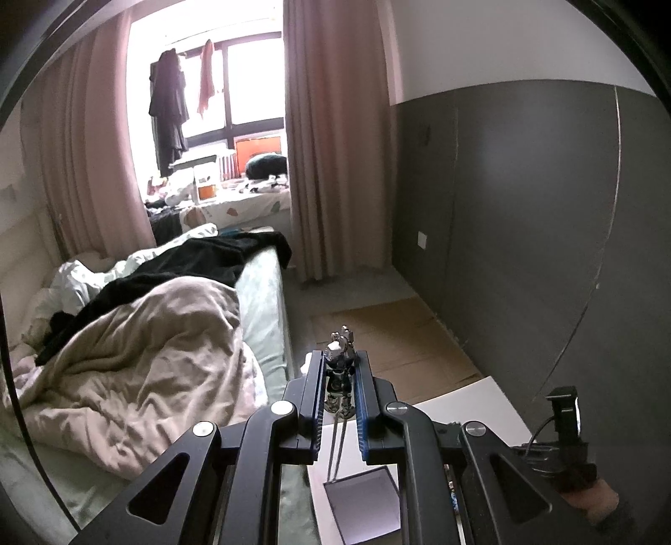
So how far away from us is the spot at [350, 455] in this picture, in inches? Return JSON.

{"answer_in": 15.7}

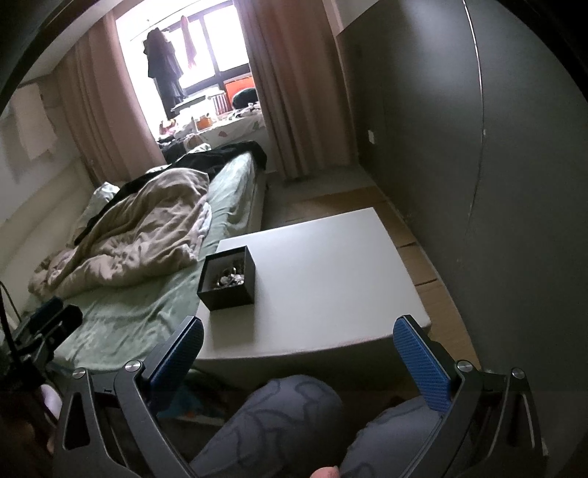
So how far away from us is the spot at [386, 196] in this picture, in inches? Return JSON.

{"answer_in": 54.4}

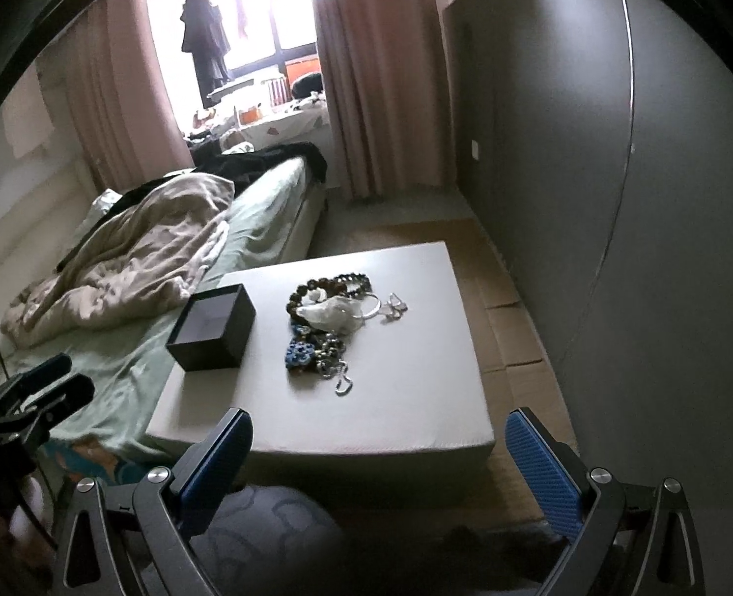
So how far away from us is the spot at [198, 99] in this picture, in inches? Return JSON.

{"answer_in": 80.8}

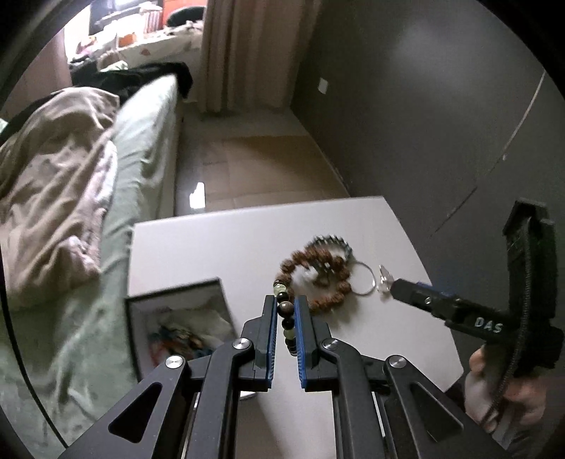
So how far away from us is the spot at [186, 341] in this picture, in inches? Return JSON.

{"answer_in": 7.6}

